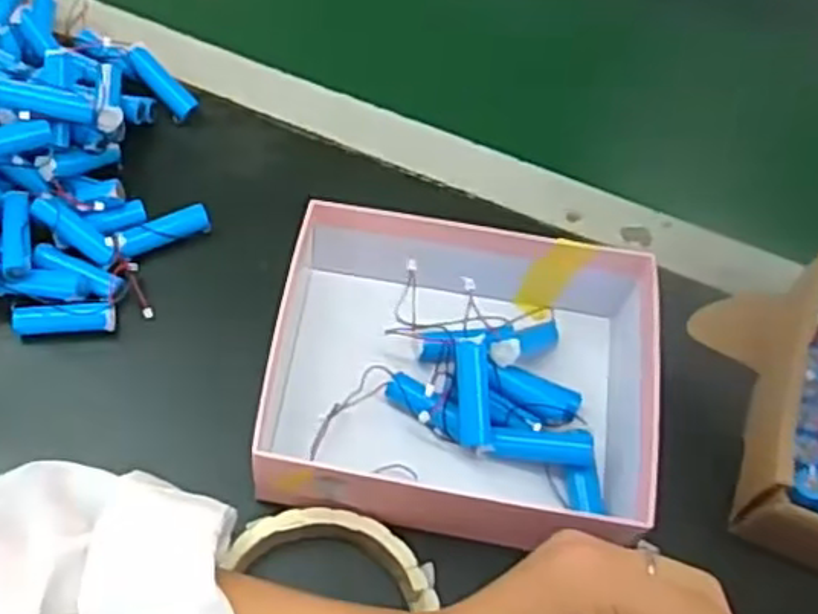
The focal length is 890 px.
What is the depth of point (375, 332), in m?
0.393
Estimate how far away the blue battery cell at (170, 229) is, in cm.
48.2
